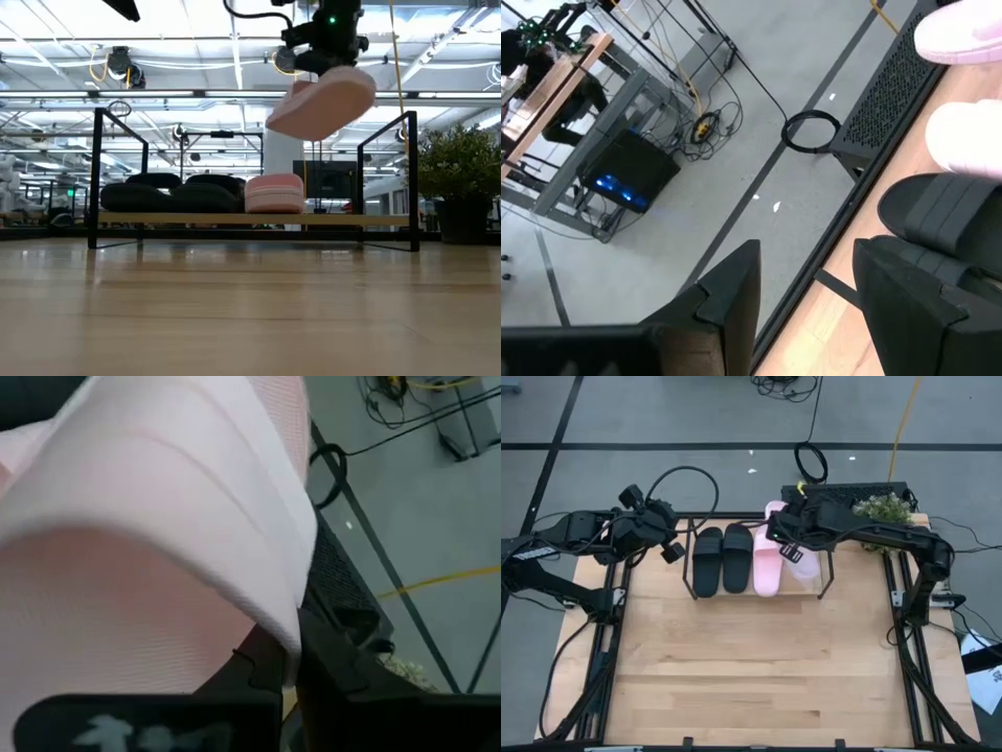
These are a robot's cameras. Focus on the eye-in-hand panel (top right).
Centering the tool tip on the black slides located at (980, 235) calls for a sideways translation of 8 inches right.
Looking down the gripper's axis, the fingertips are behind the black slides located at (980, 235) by 8 inches.
